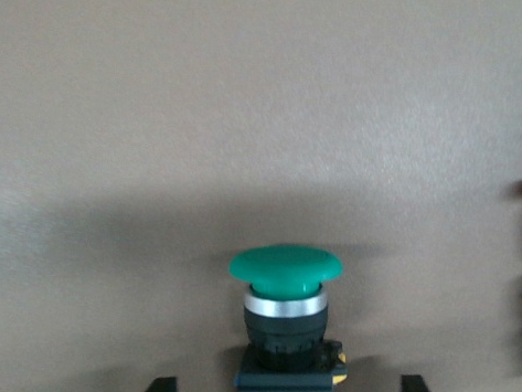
[request] Measure longest side of the green button.
[reply] Around 0.036 m
[request] How far does the green button lie from the point of view of this shot?
[reply] Around 0.139 m
